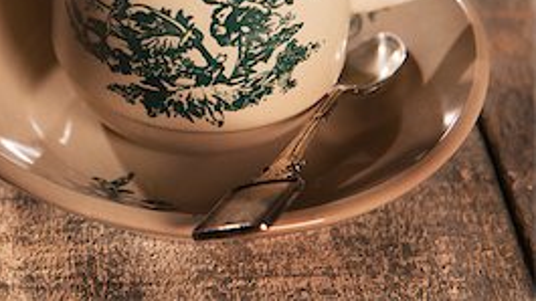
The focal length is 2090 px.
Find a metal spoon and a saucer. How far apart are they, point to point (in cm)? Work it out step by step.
Metal spoon: pixel (292, 158), depth ≈ 54.7 cm
Saucer: pixel (168, 186), depth ≈ 55.1 cm
Difference in the image plane ≈ 3.3 cm
Depth difference = 55.1 - 54.7 = 0.4 cm
Distance = sqrt(difference in the image plane^2 + depth difference^2) = sqrt(3.3^2 + 0.4^2) = 3.3 cm
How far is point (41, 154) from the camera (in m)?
0.559
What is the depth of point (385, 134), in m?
0.559
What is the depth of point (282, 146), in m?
0.564
